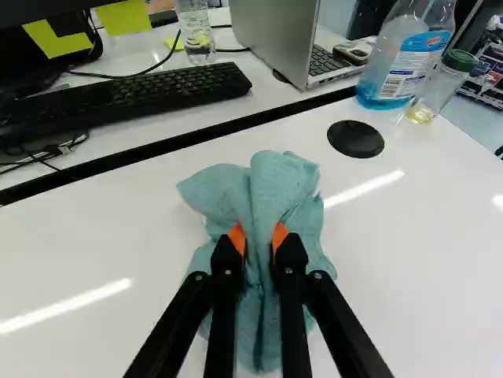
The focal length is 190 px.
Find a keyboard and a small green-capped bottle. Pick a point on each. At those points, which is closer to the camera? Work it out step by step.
Keyboard: pixel (157, 90), depth ≈ 32.3 cm
Small green-capped bottle: pixel (444, 83), depth ≈ 27.5 cm
Comparison: 27.5 < 32.3
Closer: small green-capped bottle
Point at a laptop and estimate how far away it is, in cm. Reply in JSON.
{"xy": [274, 40], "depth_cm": 36.3}
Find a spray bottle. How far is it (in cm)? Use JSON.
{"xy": [402, 62], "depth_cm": 27.9}
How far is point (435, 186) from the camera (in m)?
0.262
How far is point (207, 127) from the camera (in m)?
0.320
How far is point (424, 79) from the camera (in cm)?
30.6
